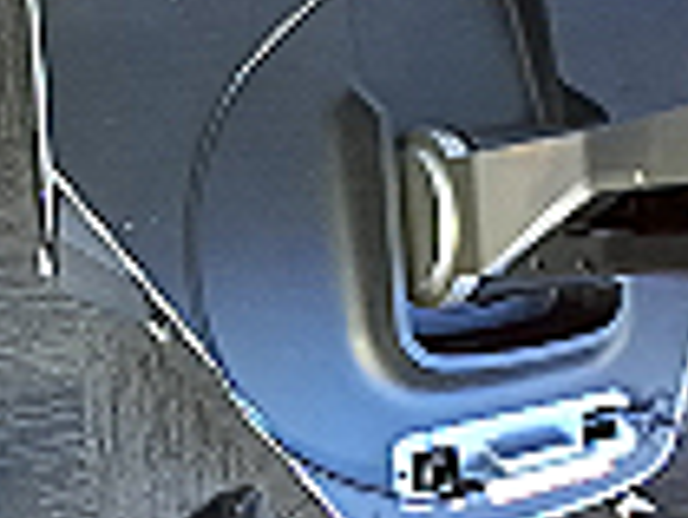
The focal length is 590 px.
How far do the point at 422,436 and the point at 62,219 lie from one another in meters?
0.296

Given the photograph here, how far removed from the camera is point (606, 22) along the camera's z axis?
554 millimetres

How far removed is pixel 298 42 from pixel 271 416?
0.273 meters

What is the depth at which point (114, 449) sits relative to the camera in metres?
0.669

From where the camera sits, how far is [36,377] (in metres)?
0.638

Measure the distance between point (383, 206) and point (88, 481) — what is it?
19.62 inches

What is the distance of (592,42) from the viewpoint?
54.6cm

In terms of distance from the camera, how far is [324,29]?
450mm

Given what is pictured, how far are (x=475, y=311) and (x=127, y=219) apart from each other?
0.291 m

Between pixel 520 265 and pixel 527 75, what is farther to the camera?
pixel 527 75

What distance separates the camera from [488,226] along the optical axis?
13.61 inches

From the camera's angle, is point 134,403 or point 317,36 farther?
point 134,403

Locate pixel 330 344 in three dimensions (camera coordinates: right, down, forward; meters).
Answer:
(-0.010, 0.061, 0.420)

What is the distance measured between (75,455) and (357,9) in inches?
22.03

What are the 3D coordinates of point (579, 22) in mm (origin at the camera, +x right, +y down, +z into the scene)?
(214, -214, 543)

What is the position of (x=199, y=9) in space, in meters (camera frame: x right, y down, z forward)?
(-0.102, -0.177, 0.417)

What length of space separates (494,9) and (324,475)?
0.435 metres

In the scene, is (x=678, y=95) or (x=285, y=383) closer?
(x=285, y=383)

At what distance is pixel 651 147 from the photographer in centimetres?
26.1

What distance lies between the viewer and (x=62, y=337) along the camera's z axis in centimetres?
64.7

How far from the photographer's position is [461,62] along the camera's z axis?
0.525 metres
